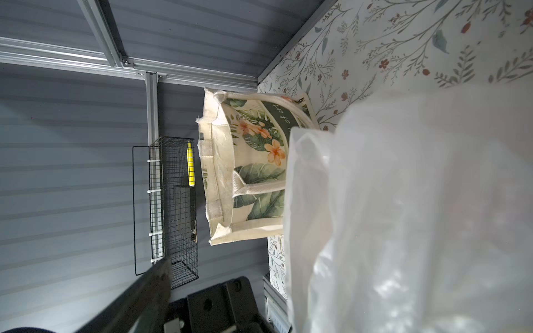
the bag @ (x=247, y=123) ahead of fingertips along the gripper's axis = 9 inches.
left or right from the gripper to the bag @ (x=247, y=123) = Left.
